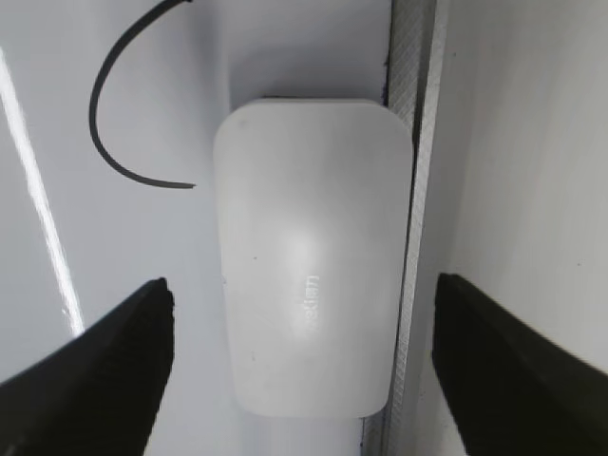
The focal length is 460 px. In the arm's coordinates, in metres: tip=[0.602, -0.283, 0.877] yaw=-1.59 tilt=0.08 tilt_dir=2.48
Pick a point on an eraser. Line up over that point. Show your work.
Eraser: at (309, 256)
Going straight down, the gripper lands at: (304, 243)
Gap right in the image ≈ 0.001 m
Gap up in the image ≈ -0.005 m
Image right, in the arm's axes = (cos(yaw), sin(yaw)) = (cos(-1.59), sin(-1.59)) = (-0.019, -1.000)
Image up, in the arm's axes = (-sin(yaw), cos(yaw)) = (1.000, -0.019)
Move = gap right × image right + gap up × image up = 0.001 × (-0.019, -1.000) + (-0.005) × (1.000, -0.019) = (-0.005, -0.001) m
New position = tip + move = (0.602, -0.283) + (-0.005, -0.001) = (0.597, -0.284) m
Distance to move = √((-0.005)² + (-0.001)²) = 0.005 m
Lined up before the move (within 0.02 m)? 0.005 < 0.02, so yes
